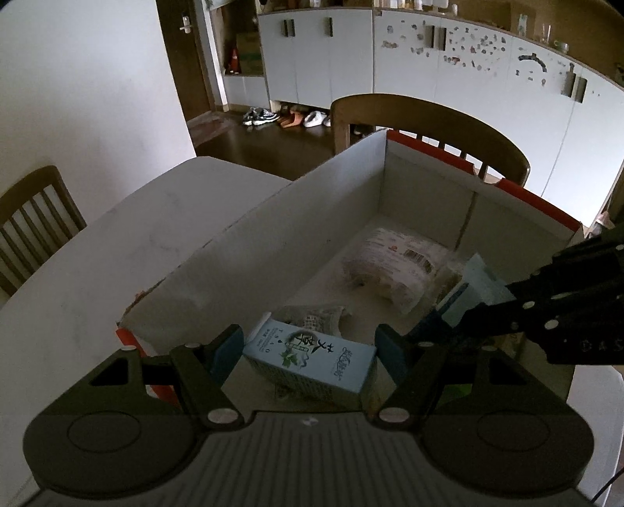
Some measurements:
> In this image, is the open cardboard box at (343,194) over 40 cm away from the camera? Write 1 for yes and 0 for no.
0
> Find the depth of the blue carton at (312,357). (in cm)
Depth: 14.5 cm.
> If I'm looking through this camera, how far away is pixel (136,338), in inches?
About 5.7 in from the camera.
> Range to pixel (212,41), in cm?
Its depth is about 205.5 cm.
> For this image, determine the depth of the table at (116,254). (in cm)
That's 33.1 cm.
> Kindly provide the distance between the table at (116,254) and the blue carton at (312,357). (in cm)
Straight line: 32.4 cm.
